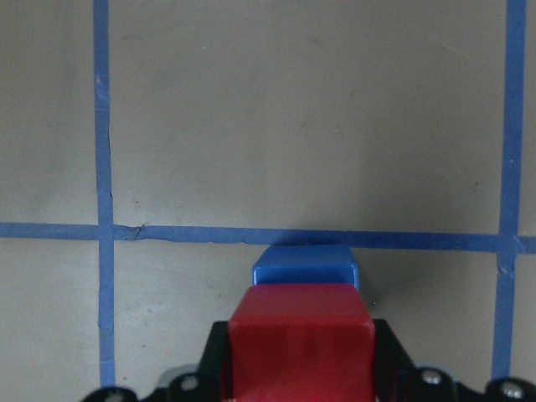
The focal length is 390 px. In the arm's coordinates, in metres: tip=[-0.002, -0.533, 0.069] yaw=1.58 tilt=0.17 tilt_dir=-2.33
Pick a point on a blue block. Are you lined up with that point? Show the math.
Blue block: pixel (306, 265)
Where the gripper would land: (298, 341)
Offset right in the image ≈ 0.003 m
Offset up in the image ≈ 0.028 m
Image right, in the arm's axes = (cos(yaw), sin(yaw)) = (cos(1.58), sin(1.58)) = (-0.009, 1.000)
Image up, in the arm's axes = (-sin(yaw), cos(yaw)) = (-1.000, -0.009)
Move = offset right * image right + offset up * image up = 0.003 * (-0.009, 1.000) + 0.028 * (-1.000, -0.009) = (-0.028, 0.003) m
Target = tip + move = (-0.002, -0.533) + (-0.028, 0.003) = (-0.030, -0.530) m
Length of the move = sqrt((-0.028)^2 + 0.003^2) = 0.028 m
Lined up (within 0.02 m)? 0.028 >= 0.02, so no
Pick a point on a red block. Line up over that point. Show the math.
Red block: pixel (302, 335)
Where the gripper would land: (298, 341)
Offset right in the image ≈ 0.003 m
Offset up in the image ≈ 0.010 m
Image right, in the arm's axes = (cos(yaw), sin(yaw)) = (cos(1.58), sin(1.58)) = (-0.009, 1.000)
Image up, in the arm's axes = (-sin(yaw), cos(yaw)) = (-1.000, -0.009)
Move = offset right * image right + offset up * image up = 0.003 * (-0.009, 1.000) + 0.010 * (-1.000, -0.009) = (-0.010, 0.003) m
Target = tip + move = (-0.002, -0.533) + (-0.010, 0.003) = (-0.012, -0.530) m
Length of the move = sqrt((-0.010)^2 + 0.003^2) = 0.010 m
Lined up before the move (within 0.02 m)? 0.010 < 0.02, so yes
